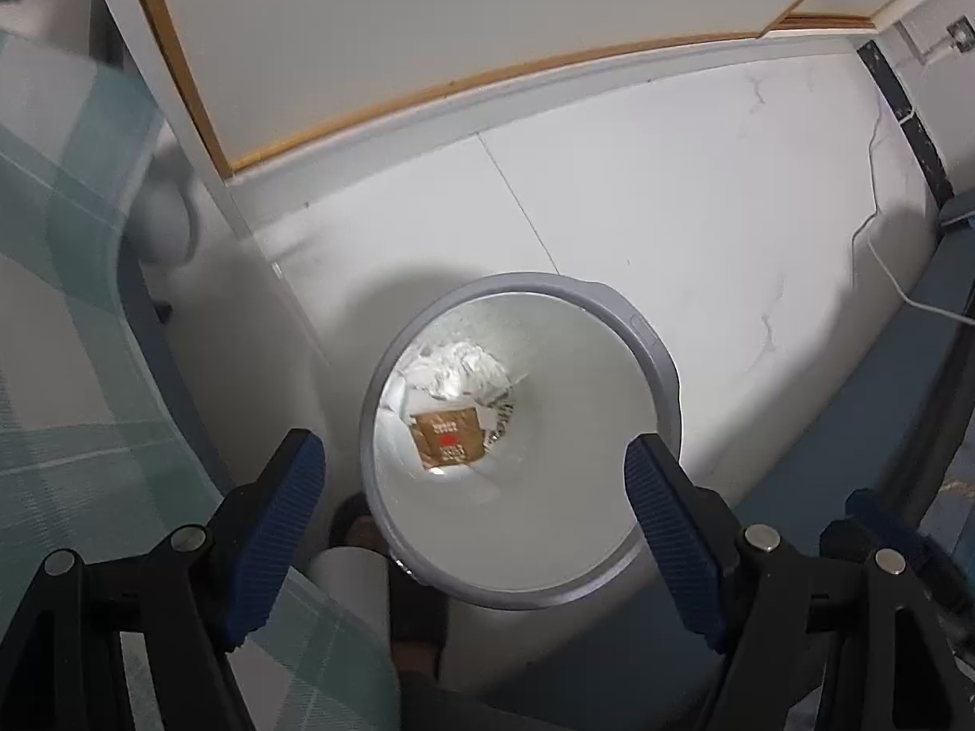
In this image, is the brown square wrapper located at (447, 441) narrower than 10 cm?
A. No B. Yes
B
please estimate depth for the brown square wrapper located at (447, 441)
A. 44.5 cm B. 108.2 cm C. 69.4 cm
A
